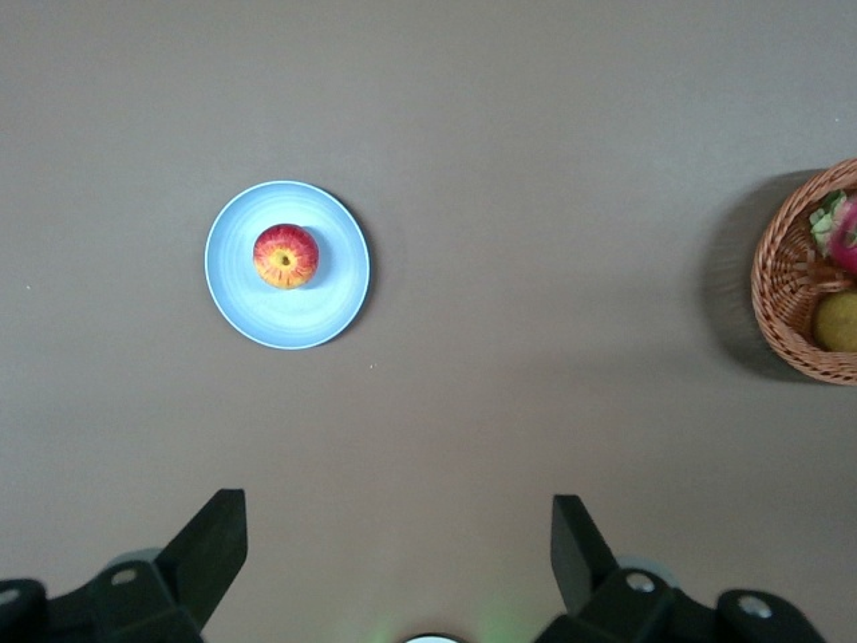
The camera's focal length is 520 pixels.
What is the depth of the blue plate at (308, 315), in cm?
62.0
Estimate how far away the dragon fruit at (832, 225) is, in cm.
55.8
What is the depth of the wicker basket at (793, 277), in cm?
55.6
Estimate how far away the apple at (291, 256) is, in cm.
55.2
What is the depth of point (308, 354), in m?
0.656
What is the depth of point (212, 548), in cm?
12.7
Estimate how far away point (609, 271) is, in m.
0.619
